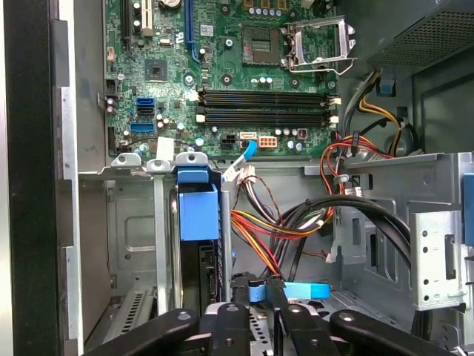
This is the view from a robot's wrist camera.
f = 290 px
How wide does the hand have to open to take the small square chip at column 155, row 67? 2.1cm
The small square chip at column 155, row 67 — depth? 29.5cm
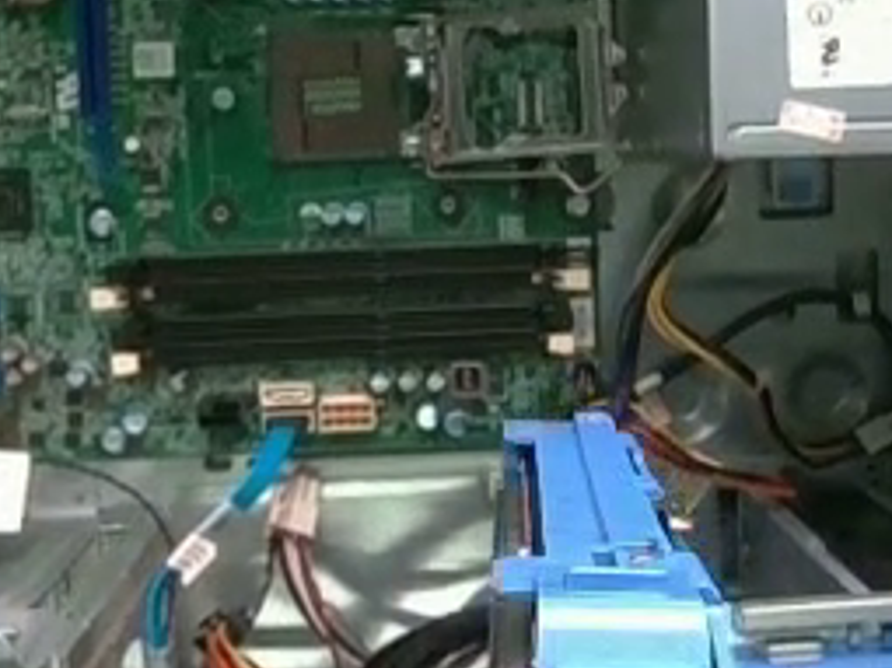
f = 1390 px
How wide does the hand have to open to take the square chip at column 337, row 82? 4.2cm
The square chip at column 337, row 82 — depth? 45.2cm
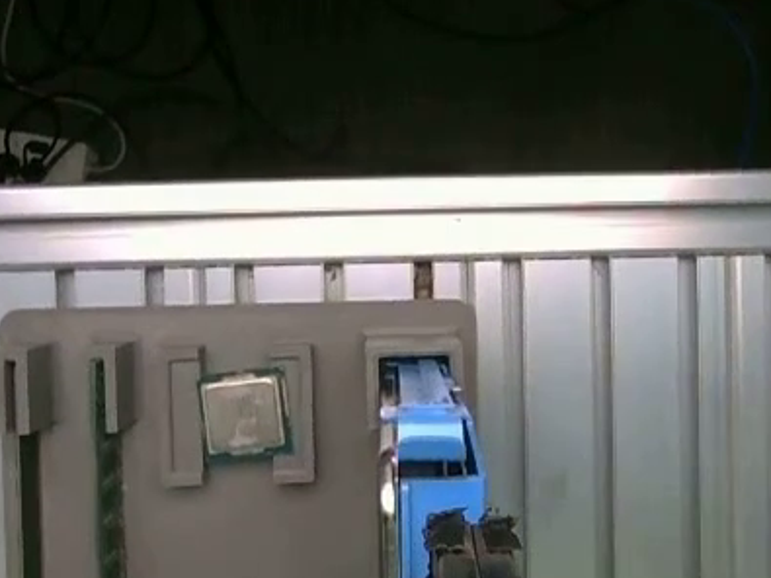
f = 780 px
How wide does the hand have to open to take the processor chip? 3.5cm
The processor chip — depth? 32.1cm
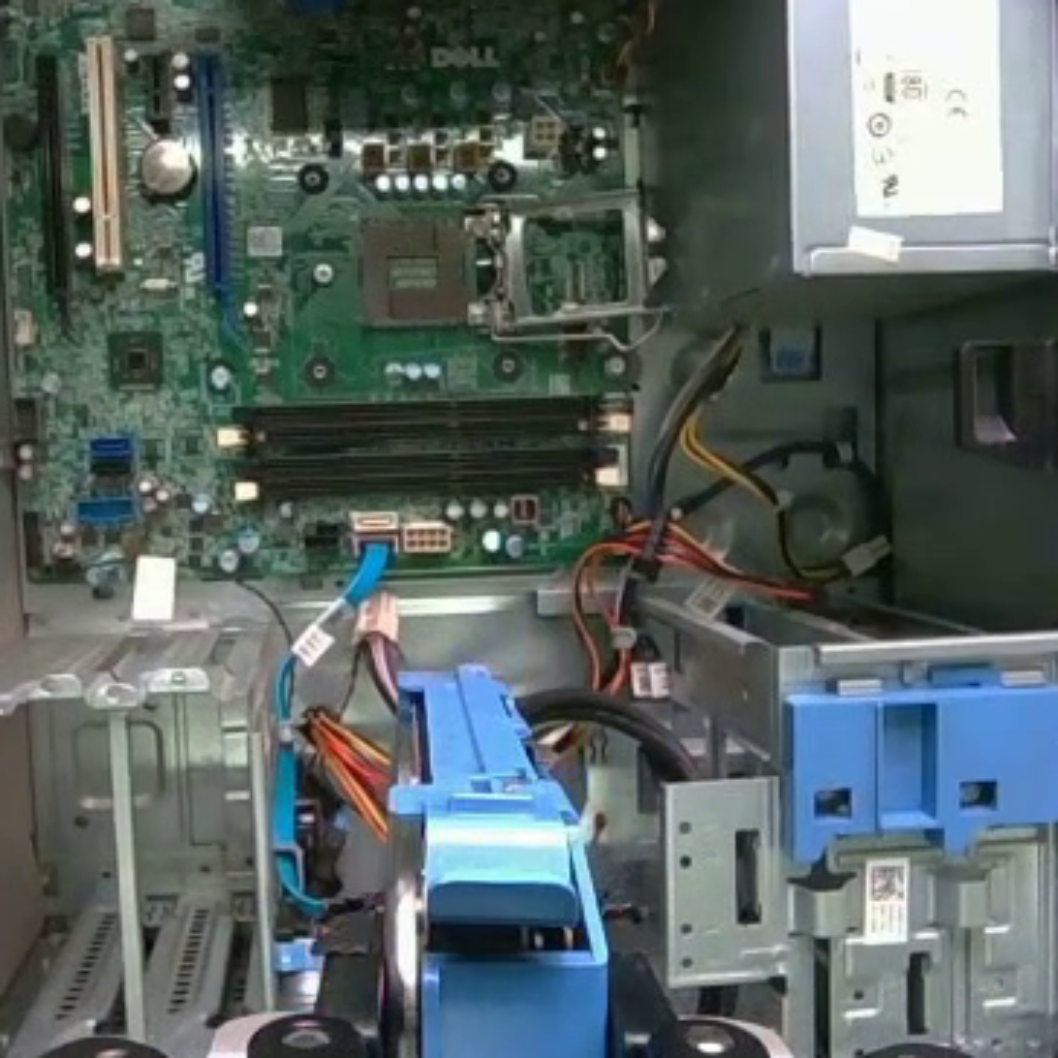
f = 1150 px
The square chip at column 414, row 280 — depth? 45.2cm
